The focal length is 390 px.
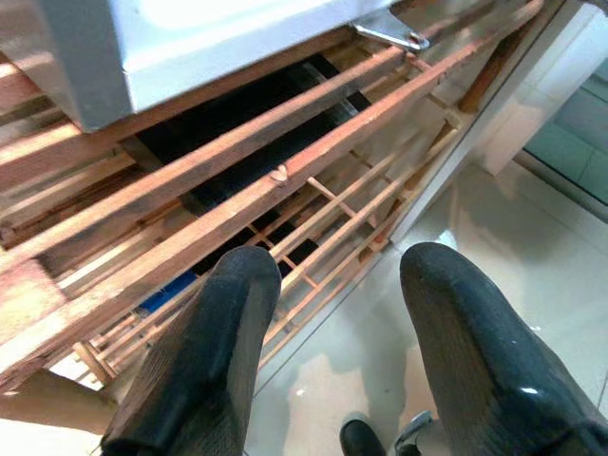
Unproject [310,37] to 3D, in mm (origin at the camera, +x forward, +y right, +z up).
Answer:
(213, 1, 106)

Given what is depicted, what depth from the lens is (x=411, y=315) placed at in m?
0.101

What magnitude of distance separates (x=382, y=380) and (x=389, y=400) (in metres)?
0.039

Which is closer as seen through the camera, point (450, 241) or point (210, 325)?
point (210, 325)

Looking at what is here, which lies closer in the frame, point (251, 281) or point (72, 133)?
point (251, 281)

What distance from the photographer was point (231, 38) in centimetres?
16.4

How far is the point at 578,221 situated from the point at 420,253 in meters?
1.238

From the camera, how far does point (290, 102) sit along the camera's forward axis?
0.193 meters

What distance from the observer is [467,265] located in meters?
0.082

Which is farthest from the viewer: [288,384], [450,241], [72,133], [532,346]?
[450,241]

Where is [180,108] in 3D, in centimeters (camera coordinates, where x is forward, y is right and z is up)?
(17.8, -5.9, 5.5)

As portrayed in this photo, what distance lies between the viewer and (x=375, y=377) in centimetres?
77.3

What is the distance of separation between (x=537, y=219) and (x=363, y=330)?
1.997 ft

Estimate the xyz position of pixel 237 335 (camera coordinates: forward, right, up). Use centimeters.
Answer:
(6.5, -1.2, -1.8)

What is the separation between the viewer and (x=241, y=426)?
7.4 centimetres

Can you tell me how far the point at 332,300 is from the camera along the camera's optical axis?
82.9cm

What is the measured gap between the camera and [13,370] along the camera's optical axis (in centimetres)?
11.3

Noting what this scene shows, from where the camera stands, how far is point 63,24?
0.111 meters

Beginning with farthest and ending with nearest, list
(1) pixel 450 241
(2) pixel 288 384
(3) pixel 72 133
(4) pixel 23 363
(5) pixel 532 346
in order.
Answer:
(1) pixel 450 241, (2) pixel 288 384, (3) pixel 72 133, (4) pixel 23 363, (5) pixel 532 346

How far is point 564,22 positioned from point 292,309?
1.669 feet

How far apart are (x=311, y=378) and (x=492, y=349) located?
29.34 inches

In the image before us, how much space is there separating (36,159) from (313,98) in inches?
4.96
